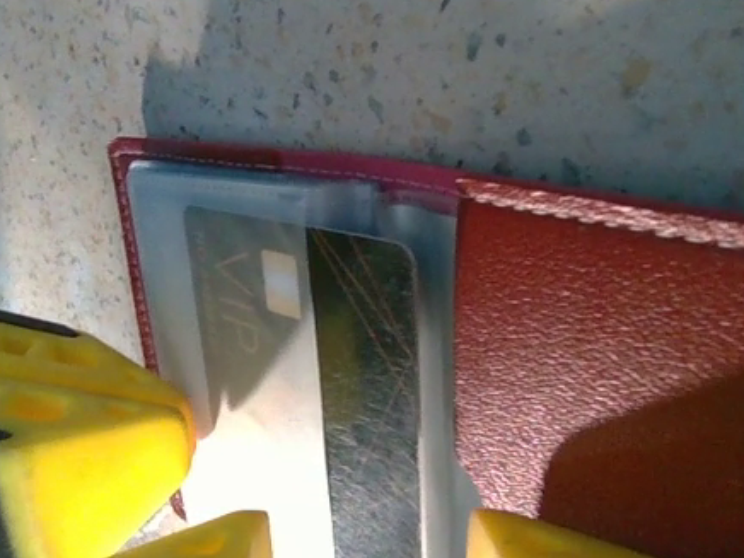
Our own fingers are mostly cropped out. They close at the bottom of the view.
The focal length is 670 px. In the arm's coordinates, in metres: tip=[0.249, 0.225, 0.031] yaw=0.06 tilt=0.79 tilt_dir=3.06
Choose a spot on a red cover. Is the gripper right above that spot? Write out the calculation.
Red cover: at (664, 374)
Spot straight below the gripper: (425, 503)
Gap right in the image ≈ 0.030 m
Gap up in the image ≈ 0.030 m
Image right, in the arm's axes = (cos(yaw), sin(yaw)) = (cos(0.06), sin(0.06)) = (0.998, 0.060)
Image up, in the arm's axes = (-sin(yaw), cos(yaw)) = (-0.060, 0.998)
Move = gap right * image right + gap up * image up = 0.030 * (0.998, 0.060) + 0.030 * (-0.060, 0.998) = (0.028, 0.032) m
Target = tip + move = (0.249, 0.225) + (0.028, 0.032) = (0.277, 0.257) m
Distance to move = sqrt(0.028^2 + 0.032^2) = 0.043 m
Lined up (within 0.02 m)? 0.043 >= 0.02, so no
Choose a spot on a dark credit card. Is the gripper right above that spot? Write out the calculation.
Dark credit card: at (374, 442)
Spot straight below the gripper: (425, 503)
Gap right in the image ≈ -0.010 m
Gap up in the image ≈ 0.007 m
Image right, in the arm's axes = (cos(yaw), sin(yaw)) = (cos(0.06), sin(0.06)) = (0.998, 0.060)
Image up, in the arm's axes = (-sin(yaw), cos(yaw)) = (-0.060, 0.998)
Move = gap right * image right + gap up * image up = -0.010 * (0.998, 0.060) + 0.007 * (-0.060, 0.998) = (-0.010, 0.006) m
Target = tip + move = (0.249, 0.225) + (-0.010, 0.006) = (0.239, 0.231) m
Distance to move = sqrt((-0.010)^2 + 0.006^2) = 0.012 m
Lined up (within 0.02 m)? 0.012 < 0.02, so yes
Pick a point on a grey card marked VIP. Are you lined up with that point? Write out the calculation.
Grey card marked VIP: at (246, 314)
Spot straight below the gripper: (425, 503)
Gap right in the image ≈ -0.040 m
Gap up in the image ≈ 0.020 m
Image right, in the arm's axes = (cos(yaw), sin(yaw)) = (cos(0.06), sin(0.06)) = (0.998, 0.060)
Image up, in the arm's axes = (-sin(yaw), cos(yaw)) = (-0.060, 0.998)
Move = gap right * image right + gap up * image up = -0.040 * (0.998, 0.060) + 0.020 * (-0.060, 0.998) = (-0.041, 0.018) m
Target = tip + move = (0.249, 0.225) + (-0.041, 0.018) = (0.208, 0.243) m
Distance to move = sqrt((-0.041)^2 + 0.018^2) = 0.045 m
Lined up (within 0.02 m)? 0.045 >= 0.02, so no
